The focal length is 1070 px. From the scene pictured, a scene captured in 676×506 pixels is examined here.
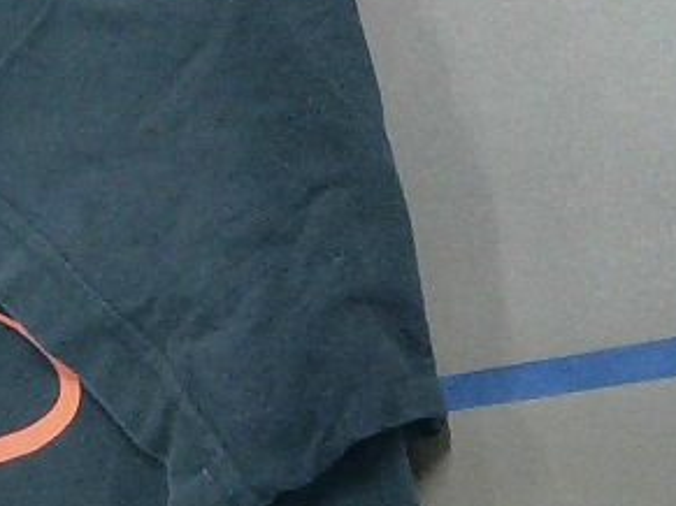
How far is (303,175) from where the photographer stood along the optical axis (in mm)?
305

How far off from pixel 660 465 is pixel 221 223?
0.139 m

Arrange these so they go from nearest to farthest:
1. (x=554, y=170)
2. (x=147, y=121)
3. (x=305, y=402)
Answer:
(x=305, y=402), (x=554, y=170), (x=147, y=121)

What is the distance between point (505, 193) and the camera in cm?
30.1

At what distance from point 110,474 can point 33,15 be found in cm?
16.7

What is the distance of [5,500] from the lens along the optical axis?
0.321m

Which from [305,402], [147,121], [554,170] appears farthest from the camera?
[147,121]

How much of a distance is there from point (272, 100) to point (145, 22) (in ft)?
0.203

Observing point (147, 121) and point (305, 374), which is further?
point (147, 121)

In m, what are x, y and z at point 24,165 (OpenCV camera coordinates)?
(-0.103, -0.028, 0.355)

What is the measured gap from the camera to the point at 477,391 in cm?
28.4

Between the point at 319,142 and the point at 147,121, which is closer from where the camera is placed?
the point at 319,142

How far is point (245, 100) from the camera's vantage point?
32.3cm

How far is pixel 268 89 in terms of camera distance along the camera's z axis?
319 mm

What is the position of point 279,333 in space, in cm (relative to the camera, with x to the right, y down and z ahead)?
(-1.6, 2.2, 29.0)

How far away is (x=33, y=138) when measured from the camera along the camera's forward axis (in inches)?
14.10

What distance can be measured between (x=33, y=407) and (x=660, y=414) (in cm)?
18.6

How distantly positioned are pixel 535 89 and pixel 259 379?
113 millimetres

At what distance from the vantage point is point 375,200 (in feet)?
0.962

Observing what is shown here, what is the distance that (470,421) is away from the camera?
0.282 m

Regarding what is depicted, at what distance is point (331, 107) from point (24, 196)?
111mm

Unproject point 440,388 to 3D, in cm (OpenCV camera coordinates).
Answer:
(2.7, 3.6, 28.1)
